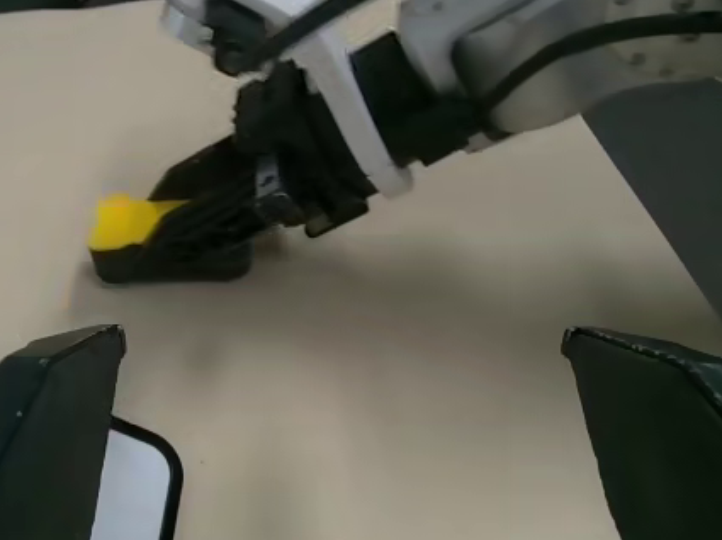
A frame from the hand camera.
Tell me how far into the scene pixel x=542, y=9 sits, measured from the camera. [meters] approx. 0.211 m
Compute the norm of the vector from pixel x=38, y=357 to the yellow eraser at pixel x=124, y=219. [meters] approx. 0.217 m
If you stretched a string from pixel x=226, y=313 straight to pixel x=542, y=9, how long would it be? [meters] approx. 0.157 m
